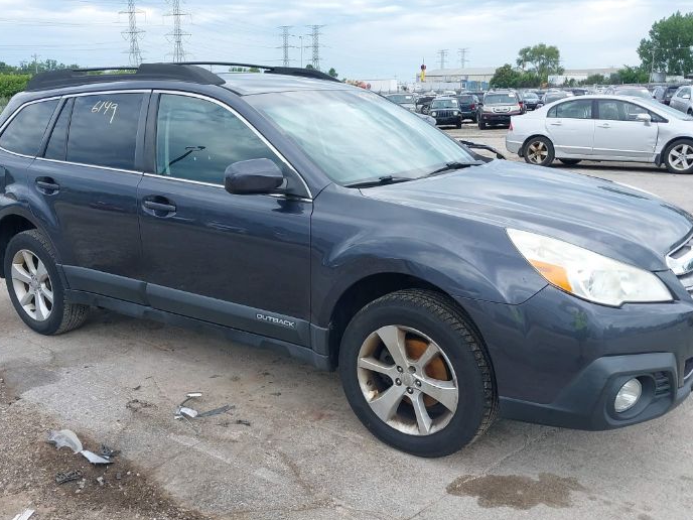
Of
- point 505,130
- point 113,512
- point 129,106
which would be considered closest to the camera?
point 113,512

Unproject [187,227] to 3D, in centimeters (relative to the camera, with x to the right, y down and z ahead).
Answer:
(-87, -18, 414)

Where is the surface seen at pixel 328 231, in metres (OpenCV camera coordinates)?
(-0.08, -0.14, 3.62)

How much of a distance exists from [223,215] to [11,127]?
8.10 feet

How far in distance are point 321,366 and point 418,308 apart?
745mm

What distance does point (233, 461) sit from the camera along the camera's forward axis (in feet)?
11.7

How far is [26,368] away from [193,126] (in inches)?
77.7

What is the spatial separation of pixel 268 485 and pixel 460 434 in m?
0.89

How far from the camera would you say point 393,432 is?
3582 millimetres

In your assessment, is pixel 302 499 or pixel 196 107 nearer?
pixel 302 499

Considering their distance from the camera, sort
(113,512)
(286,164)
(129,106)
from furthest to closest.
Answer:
(129,106), (286,164), (113,512)

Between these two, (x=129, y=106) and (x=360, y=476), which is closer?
(x=360, y=476)

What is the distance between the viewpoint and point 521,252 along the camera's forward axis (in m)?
3.17

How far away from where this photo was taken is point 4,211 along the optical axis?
5.29m

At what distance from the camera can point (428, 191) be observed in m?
3.76

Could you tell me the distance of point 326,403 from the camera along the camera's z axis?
4191 mm

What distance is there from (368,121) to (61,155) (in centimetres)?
207

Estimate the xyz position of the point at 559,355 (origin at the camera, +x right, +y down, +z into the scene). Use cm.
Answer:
(86, 38, 304)

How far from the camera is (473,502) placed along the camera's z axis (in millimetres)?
3183

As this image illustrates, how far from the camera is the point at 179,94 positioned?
171 inches

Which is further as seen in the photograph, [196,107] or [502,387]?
[196,107]

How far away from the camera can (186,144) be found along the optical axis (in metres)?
4.29

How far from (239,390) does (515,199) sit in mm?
1921
